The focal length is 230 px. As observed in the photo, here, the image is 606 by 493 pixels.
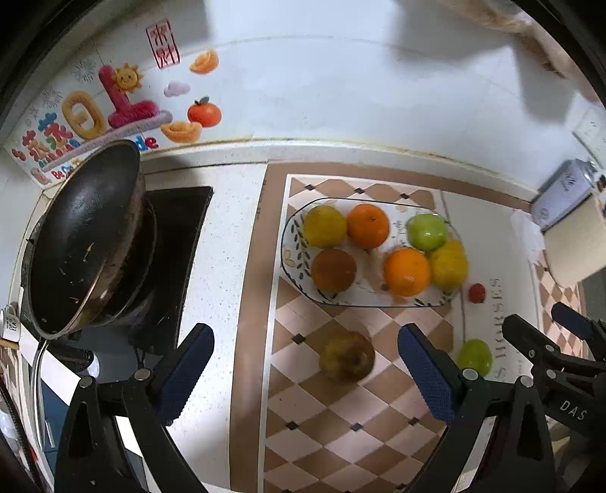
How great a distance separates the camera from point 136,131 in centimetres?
30.9

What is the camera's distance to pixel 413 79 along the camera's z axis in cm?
22.6

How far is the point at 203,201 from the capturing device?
365 millimetres

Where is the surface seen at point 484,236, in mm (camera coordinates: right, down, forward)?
(338, -40, 339)

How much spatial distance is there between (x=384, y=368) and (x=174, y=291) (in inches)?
12.39

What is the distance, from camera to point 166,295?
0.30m

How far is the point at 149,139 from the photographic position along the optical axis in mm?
337

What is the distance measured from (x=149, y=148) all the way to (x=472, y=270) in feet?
2.12

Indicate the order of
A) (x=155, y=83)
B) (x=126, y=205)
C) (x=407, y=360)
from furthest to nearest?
(x=155, y=83) → (x=126, y=205) → (x=407, y=360)

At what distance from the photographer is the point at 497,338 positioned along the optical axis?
26.8 centimetres

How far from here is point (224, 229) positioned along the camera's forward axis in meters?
0.35

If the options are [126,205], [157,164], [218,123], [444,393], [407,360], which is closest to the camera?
[444,393]

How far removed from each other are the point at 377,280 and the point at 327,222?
0.347ft

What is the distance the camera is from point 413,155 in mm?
354

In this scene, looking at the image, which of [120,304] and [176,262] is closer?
[120,304]

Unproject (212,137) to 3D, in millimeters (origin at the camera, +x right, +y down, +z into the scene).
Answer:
(-167, -216, 356)

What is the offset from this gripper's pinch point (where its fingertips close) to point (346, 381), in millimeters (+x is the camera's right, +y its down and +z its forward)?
(45, 98, 92)

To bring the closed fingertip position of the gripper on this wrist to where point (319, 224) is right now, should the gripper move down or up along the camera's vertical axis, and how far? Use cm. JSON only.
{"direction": "up", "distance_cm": 7.5}

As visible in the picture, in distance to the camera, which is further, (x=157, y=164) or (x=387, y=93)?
(x=157, y=164)

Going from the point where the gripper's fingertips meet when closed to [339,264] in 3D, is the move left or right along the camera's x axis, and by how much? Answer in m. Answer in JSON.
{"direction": "right", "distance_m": 0.040}

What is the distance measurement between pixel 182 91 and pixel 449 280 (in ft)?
1.55

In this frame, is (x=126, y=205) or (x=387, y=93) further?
(x=387, y=93)

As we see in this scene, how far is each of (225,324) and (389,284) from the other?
0.22m

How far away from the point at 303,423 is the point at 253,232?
277 millimetres

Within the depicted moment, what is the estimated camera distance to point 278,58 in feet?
0.72

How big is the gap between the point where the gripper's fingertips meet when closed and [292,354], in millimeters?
171

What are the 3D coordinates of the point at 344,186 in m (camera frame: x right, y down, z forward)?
(0.067, -0.121, 0.376)
